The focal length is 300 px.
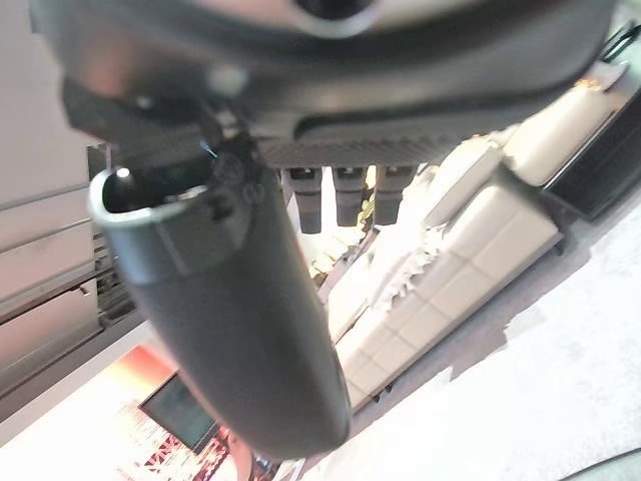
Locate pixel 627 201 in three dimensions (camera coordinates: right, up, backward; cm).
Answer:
(85.1, 13.3, -82.0)

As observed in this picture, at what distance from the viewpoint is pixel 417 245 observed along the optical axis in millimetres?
1031

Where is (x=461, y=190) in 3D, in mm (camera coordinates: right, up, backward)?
(473, 198, -1005)

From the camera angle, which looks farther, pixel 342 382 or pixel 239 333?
pixel 342 382

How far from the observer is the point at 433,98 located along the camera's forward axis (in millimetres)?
54

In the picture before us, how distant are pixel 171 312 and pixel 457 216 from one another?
3.521 feet

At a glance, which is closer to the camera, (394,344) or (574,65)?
(574,65)

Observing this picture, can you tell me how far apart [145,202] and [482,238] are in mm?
1059

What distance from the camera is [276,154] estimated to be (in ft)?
0.223

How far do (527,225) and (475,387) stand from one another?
51.2 centimetres

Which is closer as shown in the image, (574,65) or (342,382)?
(574,65)

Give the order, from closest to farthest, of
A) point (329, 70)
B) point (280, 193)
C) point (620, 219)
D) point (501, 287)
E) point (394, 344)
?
point (329, 70), point (280, 193), point (620, 219), point (501, 287), point (394, 344)

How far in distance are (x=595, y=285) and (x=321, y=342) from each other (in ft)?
3.156

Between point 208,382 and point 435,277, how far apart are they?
1.089m

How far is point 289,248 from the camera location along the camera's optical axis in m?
0.070

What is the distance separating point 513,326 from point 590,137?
0.579 metres

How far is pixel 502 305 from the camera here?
3.413 ft

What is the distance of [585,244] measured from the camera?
867mm

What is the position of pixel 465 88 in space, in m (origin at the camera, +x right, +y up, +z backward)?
(0.026, 0.028, -0.053)

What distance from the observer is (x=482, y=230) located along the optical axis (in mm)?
953

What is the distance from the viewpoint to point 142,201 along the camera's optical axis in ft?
0.201

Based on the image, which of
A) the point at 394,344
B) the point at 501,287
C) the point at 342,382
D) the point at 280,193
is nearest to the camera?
the point at 280,193

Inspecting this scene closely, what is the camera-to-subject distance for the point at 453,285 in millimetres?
1058
